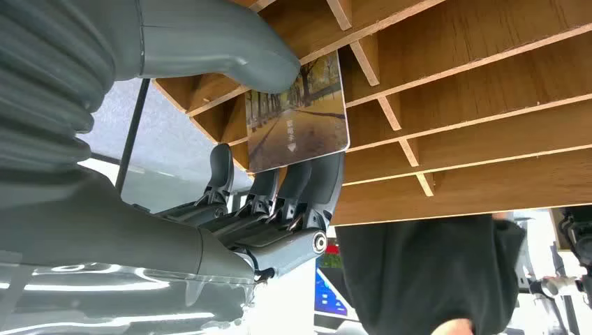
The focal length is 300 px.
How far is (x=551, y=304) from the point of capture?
5.602ft

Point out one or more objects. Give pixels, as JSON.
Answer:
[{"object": "wooden organizer", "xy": [474, 105]}, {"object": "card", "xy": [299, 115]}]
